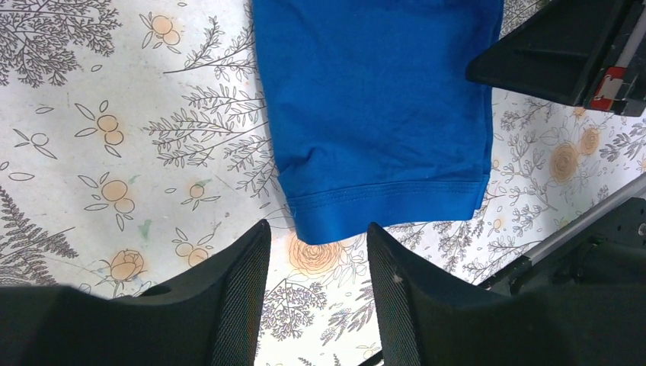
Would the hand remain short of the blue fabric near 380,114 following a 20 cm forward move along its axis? No
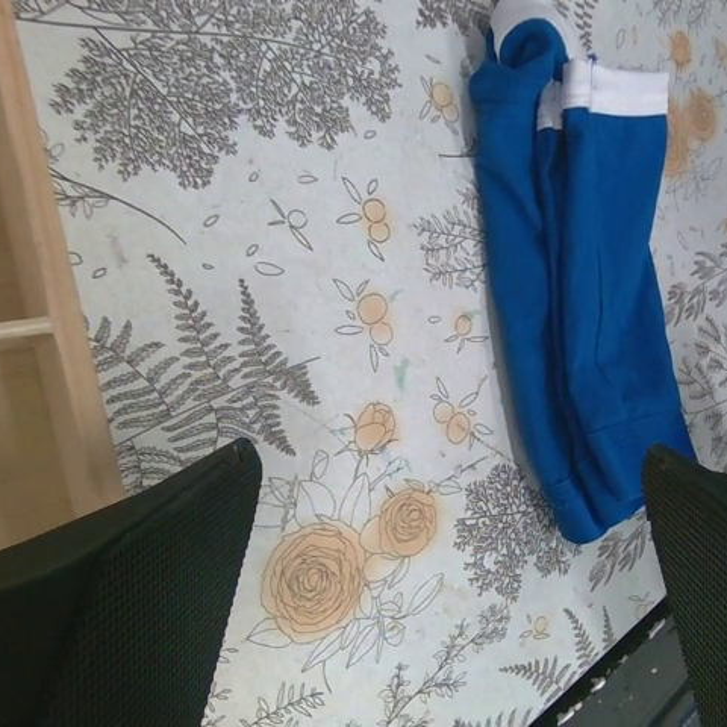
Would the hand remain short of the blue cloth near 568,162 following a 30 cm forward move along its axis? No
